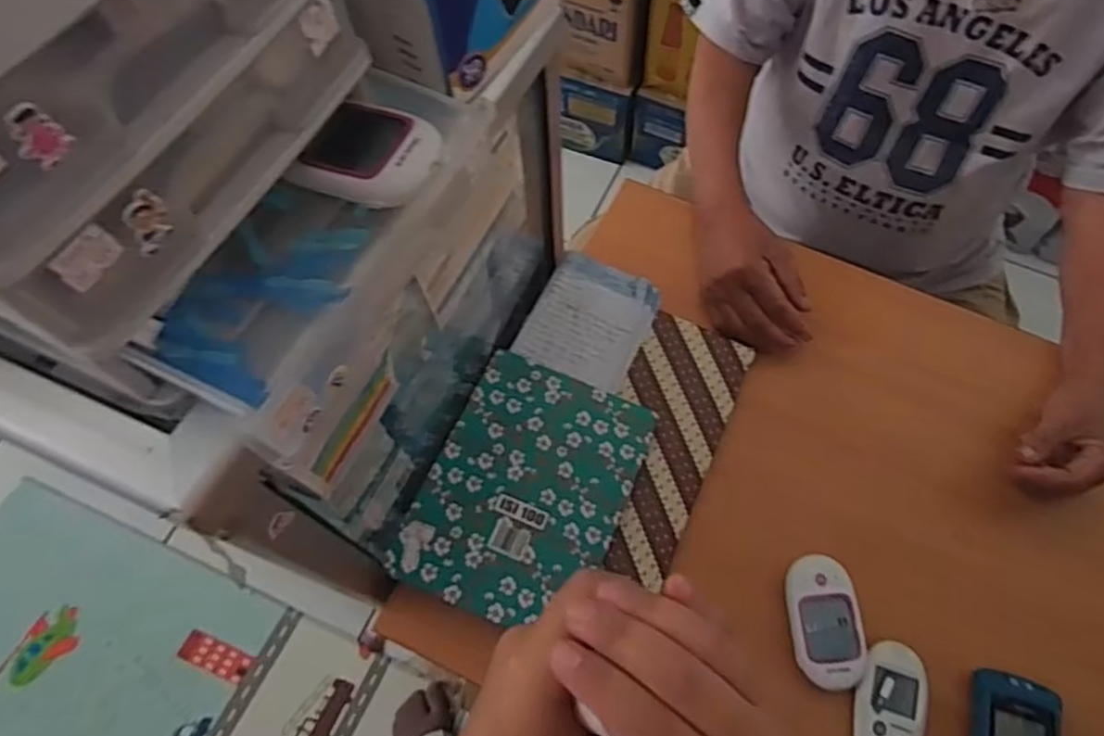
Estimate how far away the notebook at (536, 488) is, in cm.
58.9
